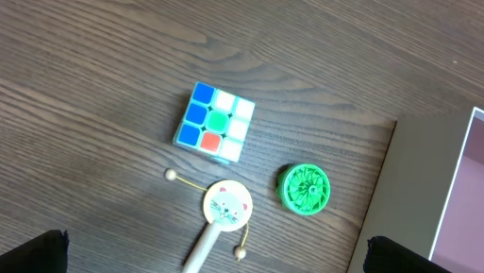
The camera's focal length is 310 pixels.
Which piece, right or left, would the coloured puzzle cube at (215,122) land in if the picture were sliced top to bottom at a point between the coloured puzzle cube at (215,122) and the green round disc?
left
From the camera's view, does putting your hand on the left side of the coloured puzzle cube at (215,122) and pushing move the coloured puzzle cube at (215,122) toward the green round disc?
yes
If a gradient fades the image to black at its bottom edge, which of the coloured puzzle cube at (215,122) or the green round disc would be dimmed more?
the green round disc
